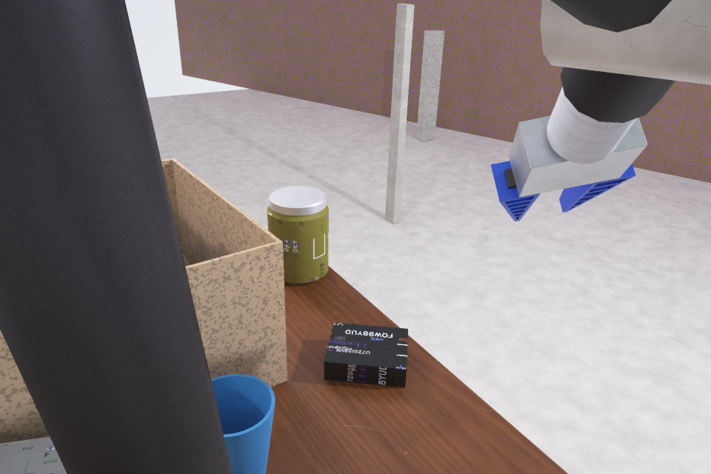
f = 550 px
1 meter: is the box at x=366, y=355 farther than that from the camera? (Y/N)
N.
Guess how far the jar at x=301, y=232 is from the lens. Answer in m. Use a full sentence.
From the lens, the jar at x=301, y=232 is about 0.75 meters away.
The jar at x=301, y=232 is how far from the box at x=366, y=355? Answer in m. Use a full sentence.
Measured in 3D, the distance from the box at x=366, y=355 to the jar at x=301, y=232 is 0.21 meters.
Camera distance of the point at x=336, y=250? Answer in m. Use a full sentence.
By my estimate, the point at x=336, y=250 is 2.36 meters from the camera.
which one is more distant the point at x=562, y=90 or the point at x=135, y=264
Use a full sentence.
Checking the point at x=562, y=90 against the point at x=135, y=264, the farther from the camera turns out to be the point at x=562, y=90.
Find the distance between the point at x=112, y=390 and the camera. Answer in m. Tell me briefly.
The point at x=112, y=390 sits 0.16 meters from the camera.
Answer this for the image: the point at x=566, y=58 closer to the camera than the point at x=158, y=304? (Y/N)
N.
